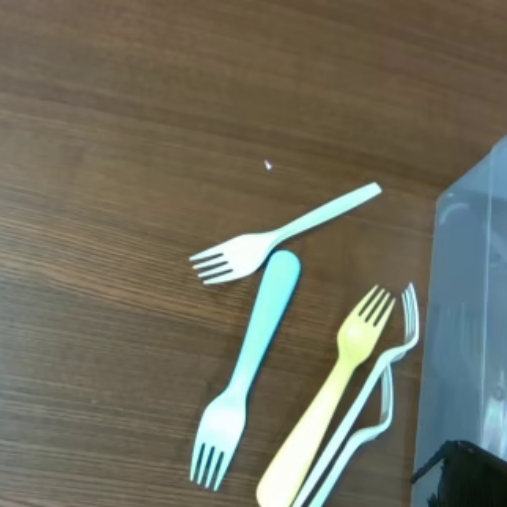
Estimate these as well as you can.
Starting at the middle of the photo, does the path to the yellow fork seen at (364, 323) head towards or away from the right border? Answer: towards
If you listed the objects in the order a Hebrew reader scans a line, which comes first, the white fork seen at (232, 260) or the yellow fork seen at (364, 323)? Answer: the yellow fork
